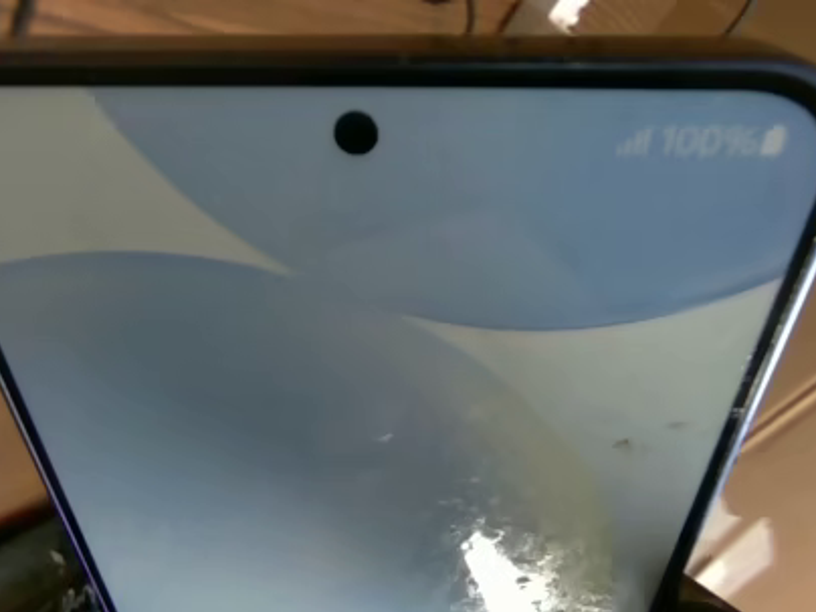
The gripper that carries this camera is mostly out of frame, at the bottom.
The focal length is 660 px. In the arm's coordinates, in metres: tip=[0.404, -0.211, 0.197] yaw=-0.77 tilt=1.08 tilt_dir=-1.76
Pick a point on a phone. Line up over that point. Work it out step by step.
Phone: at (382, 281)
Where the gripper would land: (381, 597)
Gap right in the picture ≈ 0.021 m
Gap up in the picture ≈ 0.046 m
Picture right, in the arm's axes = (cos(yaw), sin(yaw)) = (cos(-0.77), sin(-0.77)) = (0.718, -0.696)
Picture up, in the arm's axes = (-sin(yaw), cos(yaw)) = (0.696, 0.718)
Move = gap right · picture right + gap up · picture up = 0.021 · (0.718, -0.696) + 0.046 · (0.696, 0.718) = (0.047, 0.018) m
Target = tip + move = (0.404, -0.211) + (0.047, 0.018) = (0.451, -0.193) m
Distance to move = √(0.047² + 0.018²) = 0.050 m
Already lined up (within 0.02 m)? 0.050 ≥ 0.02, so no
